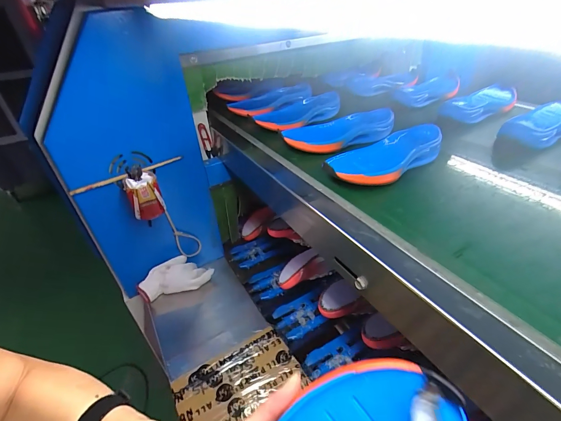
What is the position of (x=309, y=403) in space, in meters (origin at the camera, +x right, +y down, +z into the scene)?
(0.021, 0.140, 0.218)

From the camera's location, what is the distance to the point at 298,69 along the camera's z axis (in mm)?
740

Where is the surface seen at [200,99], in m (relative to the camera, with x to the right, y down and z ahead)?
(-0.180, -0.249, 0.677)

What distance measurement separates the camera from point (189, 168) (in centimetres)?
70.4

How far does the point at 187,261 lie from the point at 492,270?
681mm

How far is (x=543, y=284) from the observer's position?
1.032 ft

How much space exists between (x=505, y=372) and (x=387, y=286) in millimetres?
249

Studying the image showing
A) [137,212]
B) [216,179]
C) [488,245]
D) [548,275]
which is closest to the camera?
[548,275]

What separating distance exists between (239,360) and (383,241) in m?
0.445

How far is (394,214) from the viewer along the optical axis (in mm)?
427

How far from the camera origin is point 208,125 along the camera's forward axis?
0.721 metres

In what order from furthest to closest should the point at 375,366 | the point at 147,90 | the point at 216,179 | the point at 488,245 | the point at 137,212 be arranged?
the point at 216,179 > the point at 137,212 > the point at 147,90 > the point at 488,245 > the point at 375,366

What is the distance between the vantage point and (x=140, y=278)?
2.549ft

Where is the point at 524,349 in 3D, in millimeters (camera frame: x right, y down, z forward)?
(208, 118, 255)

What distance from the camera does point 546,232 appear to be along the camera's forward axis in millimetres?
378

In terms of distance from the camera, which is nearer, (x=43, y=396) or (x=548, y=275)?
(x=43, y=396)

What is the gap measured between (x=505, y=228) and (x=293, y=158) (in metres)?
0.351

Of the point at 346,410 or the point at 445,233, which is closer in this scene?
the point at 346,410

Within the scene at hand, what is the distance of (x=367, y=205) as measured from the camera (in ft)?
1.477

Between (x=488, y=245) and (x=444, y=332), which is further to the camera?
(x=444, y=332)

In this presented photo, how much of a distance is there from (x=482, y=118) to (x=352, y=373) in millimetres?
677

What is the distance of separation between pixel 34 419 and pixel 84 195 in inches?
17.66

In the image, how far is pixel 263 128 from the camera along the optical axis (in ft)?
2.194
